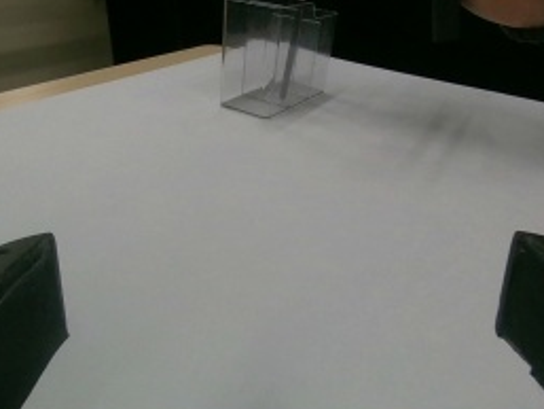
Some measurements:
- In this image, is the box at [276, 56] over 40 inches away from the camera? (Y/N)
- N
- Could you estimate how much farther pixel [284, 79] is from the camera than pixel [267, 232]? Use inches. A rough figure will do. Spell it out.
- Six inches
- What's the distance from my viewpoint to pixel [337, 338]? Use inches. A rough figure will do. Spell it out.
- Nine inches
- How far is pixel [151, 34] from where the picture was taken? Use inches. A rough figure will do. Spell it out.
- Fifty inches
- Can you tell how far pixel [89, 278] is from the camera? Use inches. A rough figure will do. Spell it out.
- Nine inches
